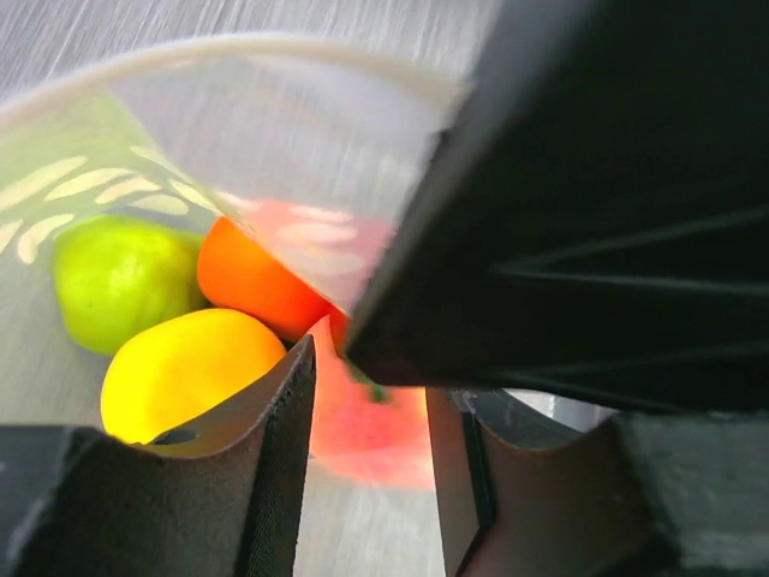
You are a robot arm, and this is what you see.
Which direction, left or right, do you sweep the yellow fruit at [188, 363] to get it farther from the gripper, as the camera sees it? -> left
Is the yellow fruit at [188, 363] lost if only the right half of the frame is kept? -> yes
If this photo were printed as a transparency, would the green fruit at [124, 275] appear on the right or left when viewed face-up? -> left
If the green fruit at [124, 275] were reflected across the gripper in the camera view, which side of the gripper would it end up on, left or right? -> right
